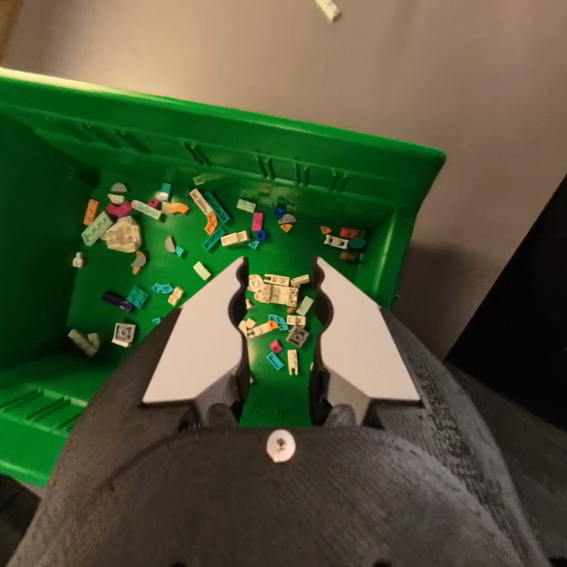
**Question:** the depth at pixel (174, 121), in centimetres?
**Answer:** about 12.7 cm

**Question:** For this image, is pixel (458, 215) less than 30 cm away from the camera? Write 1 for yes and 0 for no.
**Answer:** 1

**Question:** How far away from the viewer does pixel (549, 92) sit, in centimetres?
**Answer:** about 19.3 cm

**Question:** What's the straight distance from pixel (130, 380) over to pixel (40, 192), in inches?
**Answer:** about 8.7 in

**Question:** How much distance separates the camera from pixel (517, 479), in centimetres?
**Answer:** about 90.6 cm

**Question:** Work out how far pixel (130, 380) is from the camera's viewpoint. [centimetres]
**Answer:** about 6.7 cm

